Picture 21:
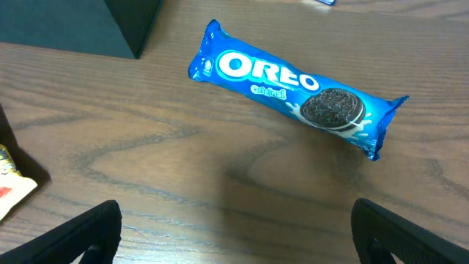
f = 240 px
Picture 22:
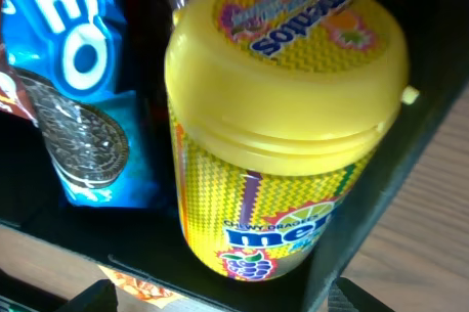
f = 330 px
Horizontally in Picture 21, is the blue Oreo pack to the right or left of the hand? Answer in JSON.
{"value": "right"}

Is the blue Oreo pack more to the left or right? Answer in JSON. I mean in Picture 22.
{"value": "left"}

